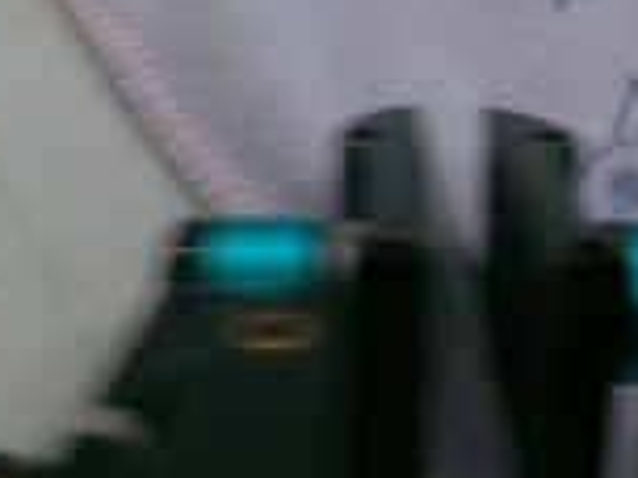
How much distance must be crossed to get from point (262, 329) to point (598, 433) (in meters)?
0.032

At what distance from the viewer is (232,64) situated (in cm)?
11.3

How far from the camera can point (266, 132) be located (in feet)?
0.349

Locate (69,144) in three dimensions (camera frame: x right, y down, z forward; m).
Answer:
(-0.033, -0.013, 0.121)

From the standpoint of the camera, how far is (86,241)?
0.114 meters

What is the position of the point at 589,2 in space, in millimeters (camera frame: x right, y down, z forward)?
(46, -40, 149)

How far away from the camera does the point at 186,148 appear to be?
0.358 feet

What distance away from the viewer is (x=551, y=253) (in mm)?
79

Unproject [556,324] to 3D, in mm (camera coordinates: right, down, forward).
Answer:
(21, 7, 79)

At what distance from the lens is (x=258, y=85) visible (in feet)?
0.366

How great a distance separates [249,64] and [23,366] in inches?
1.74

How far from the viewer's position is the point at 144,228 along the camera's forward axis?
115 millimetres

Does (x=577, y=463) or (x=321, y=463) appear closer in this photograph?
(x=321, y=463)

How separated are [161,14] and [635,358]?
0.074 metres

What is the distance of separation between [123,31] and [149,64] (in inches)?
0.47

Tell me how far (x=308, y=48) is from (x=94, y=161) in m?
0.032

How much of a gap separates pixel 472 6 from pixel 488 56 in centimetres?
1.3

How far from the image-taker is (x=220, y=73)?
112 millimetres

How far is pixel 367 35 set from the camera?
0.417 ft
